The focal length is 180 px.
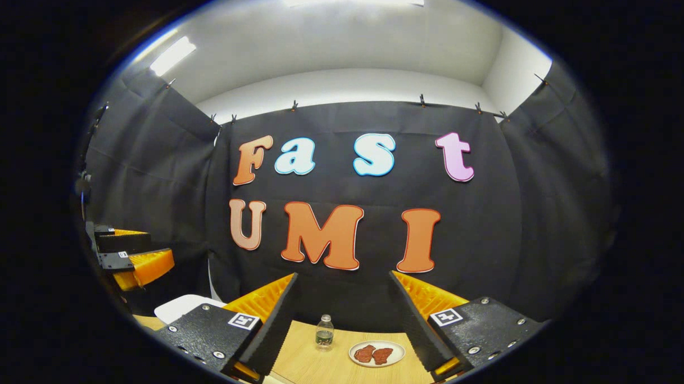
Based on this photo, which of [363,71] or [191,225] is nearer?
[191,225]

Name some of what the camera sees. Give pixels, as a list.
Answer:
- bottle [324, 332]
- plate [376, 353]

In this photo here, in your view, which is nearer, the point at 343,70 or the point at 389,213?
the point at 389,213

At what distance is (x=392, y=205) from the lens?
27.73 inches

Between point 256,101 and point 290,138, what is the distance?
3.711 feet

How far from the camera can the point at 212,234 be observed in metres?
0.829

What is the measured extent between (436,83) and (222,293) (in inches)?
109.15

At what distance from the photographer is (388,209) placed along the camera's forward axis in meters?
0.703

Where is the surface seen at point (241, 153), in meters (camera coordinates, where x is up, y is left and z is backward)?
(0.268, 0.610, -0.946)

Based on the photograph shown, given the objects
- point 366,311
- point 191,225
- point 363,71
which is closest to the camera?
point 366,311

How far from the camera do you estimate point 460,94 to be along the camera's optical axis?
1.330 metres

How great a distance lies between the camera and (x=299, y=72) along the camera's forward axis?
1.618m

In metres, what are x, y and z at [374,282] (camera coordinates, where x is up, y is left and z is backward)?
(-0.413, -0.130, -0.633)

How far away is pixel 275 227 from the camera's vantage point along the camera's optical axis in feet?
2.579

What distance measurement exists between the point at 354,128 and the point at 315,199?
0.442 meters

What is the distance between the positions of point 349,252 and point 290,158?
1.890ft

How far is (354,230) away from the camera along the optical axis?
0.704m

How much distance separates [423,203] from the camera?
0.680 metres
